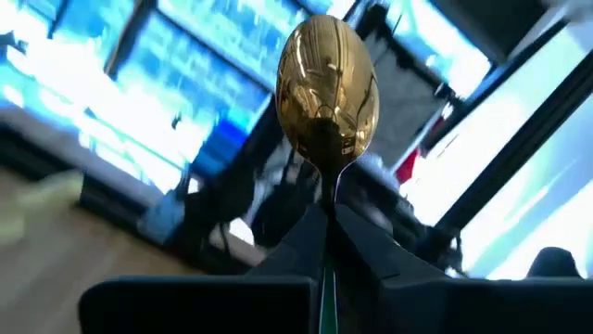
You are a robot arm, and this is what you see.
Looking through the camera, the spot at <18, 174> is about 436 mm away.
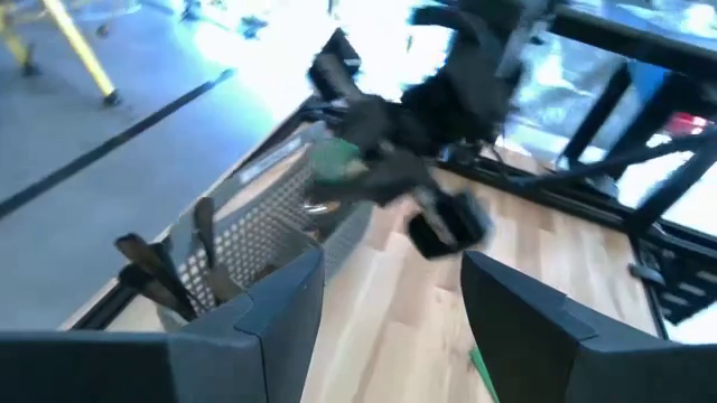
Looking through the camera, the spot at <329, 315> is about 487 mm away.
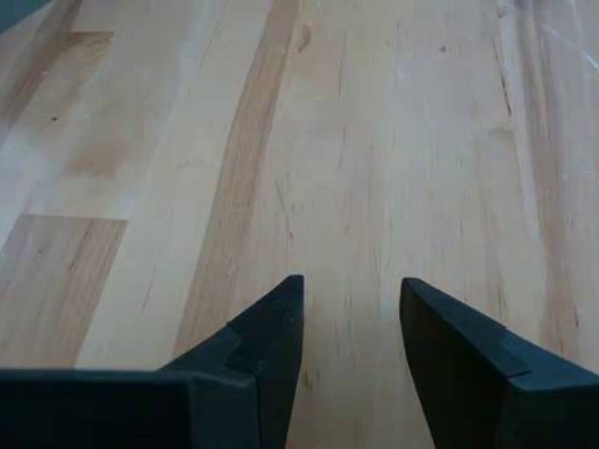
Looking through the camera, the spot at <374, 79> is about 158 mm away.
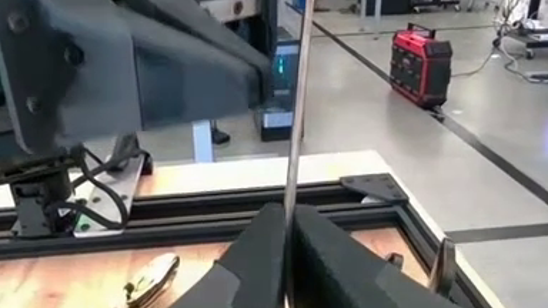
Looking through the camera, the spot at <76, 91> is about 135 mm away.
